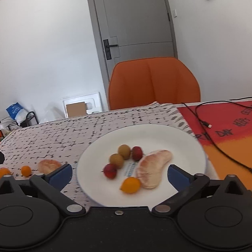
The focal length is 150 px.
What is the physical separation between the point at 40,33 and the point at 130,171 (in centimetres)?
189.1

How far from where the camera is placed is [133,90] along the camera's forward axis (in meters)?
0.726

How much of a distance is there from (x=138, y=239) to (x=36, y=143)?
1.460 ft

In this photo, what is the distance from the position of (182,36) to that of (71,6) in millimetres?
1248

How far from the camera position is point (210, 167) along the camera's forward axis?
0.212m

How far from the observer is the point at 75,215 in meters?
0.050

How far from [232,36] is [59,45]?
1652 millimetres

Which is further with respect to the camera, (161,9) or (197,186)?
(161,9)

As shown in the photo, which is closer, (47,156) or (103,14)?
(47,156)

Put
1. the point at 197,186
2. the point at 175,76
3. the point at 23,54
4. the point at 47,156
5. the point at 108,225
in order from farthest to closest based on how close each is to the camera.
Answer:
the point at 23,54, the point at 175,76, the point at 47,156, the point at 197,186, the point at 108,225

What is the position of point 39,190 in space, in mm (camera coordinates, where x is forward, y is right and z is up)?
(64, -45, -34)

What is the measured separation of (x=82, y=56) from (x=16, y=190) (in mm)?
1705

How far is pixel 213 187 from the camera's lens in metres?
0.073

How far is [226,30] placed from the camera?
596 mm

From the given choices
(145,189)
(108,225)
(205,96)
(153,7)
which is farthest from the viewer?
(153,7)

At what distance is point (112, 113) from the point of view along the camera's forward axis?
50.3cm

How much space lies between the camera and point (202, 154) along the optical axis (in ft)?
0.673

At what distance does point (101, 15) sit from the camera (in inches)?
50.82

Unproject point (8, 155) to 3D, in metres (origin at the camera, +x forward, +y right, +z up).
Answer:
(0.349, -0.359, -0.088)

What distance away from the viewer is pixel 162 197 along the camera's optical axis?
7.35 inches

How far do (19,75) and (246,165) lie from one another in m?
2.207

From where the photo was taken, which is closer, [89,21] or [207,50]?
[207,50]

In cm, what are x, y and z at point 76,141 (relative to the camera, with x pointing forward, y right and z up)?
(36.7, -12.5, -3.8)
